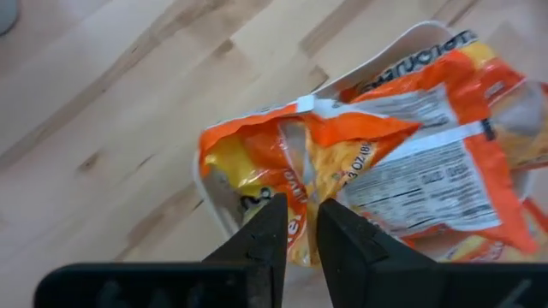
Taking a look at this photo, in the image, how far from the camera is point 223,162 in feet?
0.417

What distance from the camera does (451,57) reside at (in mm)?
161

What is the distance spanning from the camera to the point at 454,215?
0.523 feet

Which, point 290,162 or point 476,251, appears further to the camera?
point 476,251

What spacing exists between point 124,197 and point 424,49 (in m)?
0.247

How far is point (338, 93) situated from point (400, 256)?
18.2cm

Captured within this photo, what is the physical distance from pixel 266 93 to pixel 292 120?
0.439 feet

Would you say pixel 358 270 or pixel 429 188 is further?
pixel 429 188

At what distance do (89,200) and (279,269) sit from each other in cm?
20.3

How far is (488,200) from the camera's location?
0.157 m

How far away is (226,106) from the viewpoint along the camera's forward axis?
0.238m

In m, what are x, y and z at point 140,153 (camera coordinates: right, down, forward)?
(-0.109, -0.003, 0.222)

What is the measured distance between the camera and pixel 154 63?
0.761ft

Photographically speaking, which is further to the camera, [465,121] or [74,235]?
[74,235]

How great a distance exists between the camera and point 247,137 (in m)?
0.126

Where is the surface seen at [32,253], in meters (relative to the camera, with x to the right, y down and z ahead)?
(-0.180, 0.071, 0.202)

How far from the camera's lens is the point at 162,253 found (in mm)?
217

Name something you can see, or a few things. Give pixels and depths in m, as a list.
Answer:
- orange Maruchan packet (282, 162): 0.120 m
